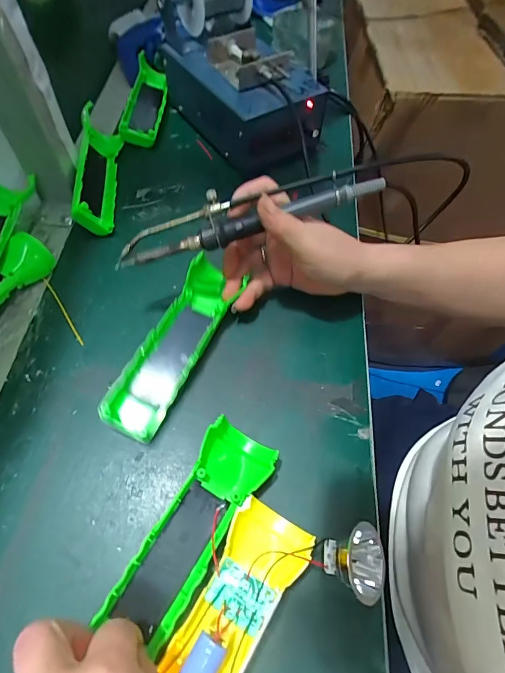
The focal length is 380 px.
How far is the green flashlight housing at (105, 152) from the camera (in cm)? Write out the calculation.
Edge pixels: (92, 103), (78, 224)
Actual size across the line of sight ~ 13.1 cm
Size in the image = sqrt((92 - 78)**2 + (224 - 103)**2) = 122 px
Depth = focal length * actual size / size in the image = 380 * 13.1 / 122 = 40.8 cm
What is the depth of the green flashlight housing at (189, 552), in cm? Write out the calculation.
Edge pixels: (224, 415), (96, 628)
Actual size across the line of sight ~ 16.6 cm
Size in the image = sqrt((224 - 96)**2 + (628 - 415)**2) = 249 px
Depth = focal length * actual size / size in the image = 380 * 16.6 / 249 = 25.3 cm
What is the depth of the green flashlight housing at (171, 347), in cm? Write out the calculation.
Edge pixels: (220, 271), (119, 432)
Actual size across the line of sight ~ 15.8 cm
Size in the image = sqrt((220 - 119)**2 + (432 - 271)**2) = 190 px
Depth = focal length * actual size / size in the image = 380 * 15.8 / 190 = 31.6 cm
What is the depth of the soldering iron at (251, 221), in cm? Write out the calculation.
Edge pixels: (117, 267), (385, 180)
Actual size across the line of sight ~ 21.7 cm
Size in the image = sqrt((385 - 117)**2 + (267 - 180)**2) = 282 px
Depth = focal length * actual size / size in the image = 380 * 21.7 / 282 = 29.2 cm
